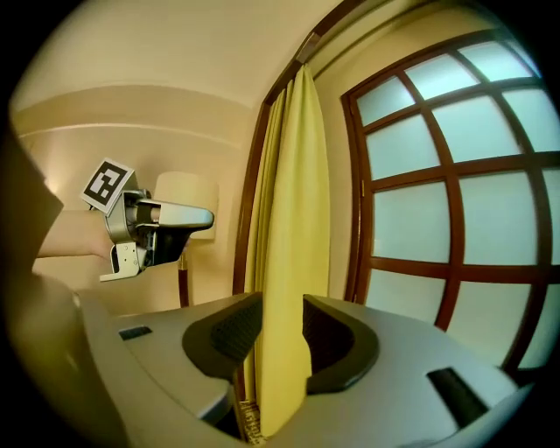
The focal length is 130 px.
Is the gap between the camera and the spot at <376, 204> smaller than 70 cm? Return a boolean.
true
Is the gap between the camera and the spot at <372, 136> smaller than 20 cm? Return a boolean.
false
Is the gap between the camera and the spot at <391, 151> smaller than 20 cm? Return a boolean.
false
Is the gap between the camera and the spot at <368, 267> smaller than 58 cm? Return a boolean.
true
